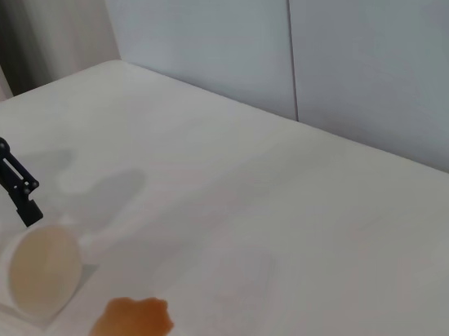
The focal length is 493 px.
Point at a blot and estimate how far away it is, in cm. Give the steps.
Position in the image: (132, 320)
Edge pixels: (100, 316), (169, 316)
Apparent size = 169 - 100 = 69 px
Actual size ~ 5.4 cm
Depth = focal length * actual size / apparent size = 493 * 5.4 / 69 = 38.6 cm
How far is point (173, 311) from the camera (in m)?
0.371
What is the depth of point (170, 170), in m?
0.548
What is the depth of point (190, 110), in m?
0.674
